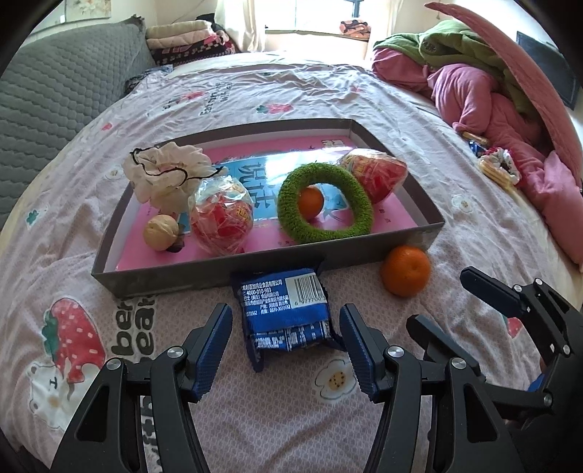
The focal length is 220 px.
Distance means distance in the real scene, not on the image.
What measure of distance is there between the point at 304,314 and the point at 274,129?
266 millimetres

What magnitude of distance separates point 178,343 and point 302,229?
0.12 metres

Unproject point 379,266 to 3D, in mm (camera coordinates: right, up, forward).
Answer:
(76, -14, 175)

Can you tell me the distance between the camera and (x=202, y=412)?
0.11 meters

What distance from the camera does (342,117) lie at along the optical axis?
1.196 feet

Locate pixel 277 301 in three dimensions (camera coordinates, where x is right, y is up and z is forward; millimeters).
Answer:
(-7, -32, 135)

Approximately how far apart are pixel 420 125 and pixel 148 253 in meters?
0.52

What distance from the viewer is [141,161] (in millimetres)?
179

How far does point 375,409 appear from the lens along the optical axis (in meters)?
0.11

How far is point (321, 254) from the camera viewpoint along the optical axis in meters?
0.15

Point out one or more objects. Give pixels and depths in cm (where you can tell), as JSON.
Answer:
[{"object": "green ring", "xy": [324, 203]}, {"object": "white fabric flower", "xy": [167, 174], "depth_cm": 17.9}, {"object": "shallow grey tray", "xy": [218, 278], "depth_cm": 15.5}, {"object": "walnut", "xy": [160, 233], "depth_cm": 16.4}, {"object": "blue snack packet", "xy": [288, 309], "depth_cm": 13.2}]

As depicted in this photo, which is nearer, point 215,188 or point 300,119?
point 215,188

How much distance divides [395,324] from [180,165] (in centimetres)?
24.8

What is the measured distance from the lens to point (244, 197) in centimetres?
15.9

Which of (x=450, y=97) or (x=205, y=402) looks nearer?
(x=205, y=402)

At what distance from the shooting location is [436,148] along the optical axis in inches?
12.55

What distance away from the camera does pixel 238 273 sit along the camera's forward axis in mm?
150

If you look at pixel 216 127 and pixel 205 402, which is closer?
pixel 205 402
